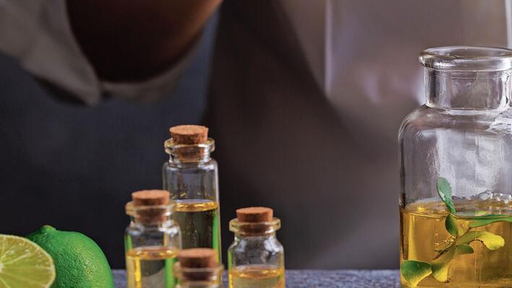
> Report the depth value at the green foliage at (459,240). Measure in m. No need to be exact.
0.71 metres
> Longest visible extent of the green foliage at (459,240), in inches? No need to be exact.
2 inches
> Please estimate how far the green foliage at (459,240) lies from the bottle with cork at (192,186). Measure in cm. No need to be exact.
14 centimetres
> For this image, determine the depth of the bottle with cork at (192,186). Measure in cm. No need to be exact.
70 centimetres
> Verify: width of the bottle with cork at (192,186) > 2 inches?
no
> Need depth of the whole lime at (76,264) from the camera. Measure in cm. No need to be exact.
73 centimetres
